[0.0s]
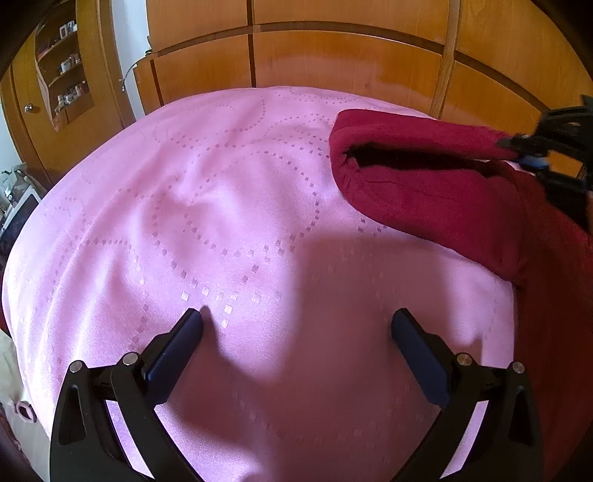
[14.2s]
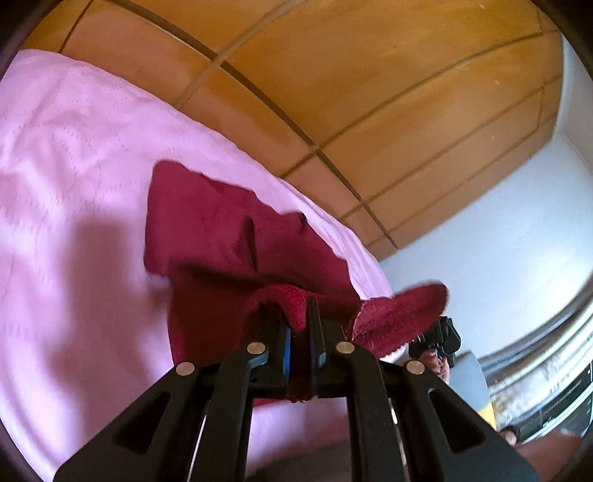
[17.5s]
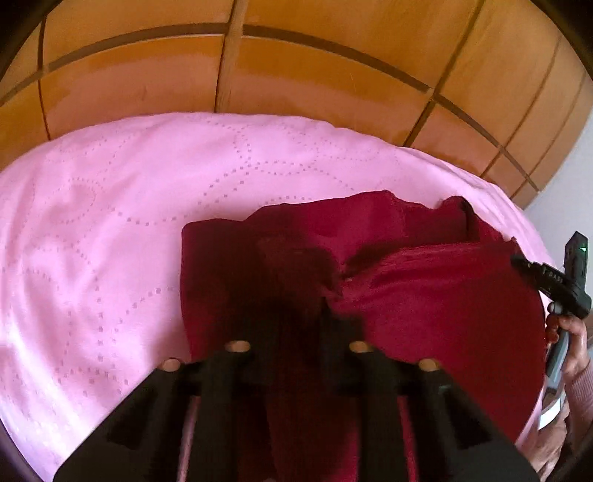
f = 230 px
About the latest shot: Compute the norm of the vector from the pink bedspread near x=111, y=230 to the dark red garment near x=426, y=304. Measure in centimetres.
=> It's about 25 centimeters.
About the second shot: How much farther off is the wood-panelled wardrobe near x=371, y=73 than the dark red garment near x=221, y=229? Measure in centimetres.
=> by 15 centimeters
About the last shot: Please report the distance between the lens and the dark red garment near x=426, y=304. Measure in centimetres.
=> 15 centimeters from the camera.
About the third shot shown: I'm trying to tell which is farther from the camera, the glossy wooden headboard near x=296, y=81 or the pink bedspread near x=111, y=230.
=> It would be the glossy wooden headboard.
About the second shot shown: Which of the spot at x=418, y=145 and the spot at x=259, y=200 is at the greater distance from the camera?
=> The spot at x=418, y=145, it's more distant.
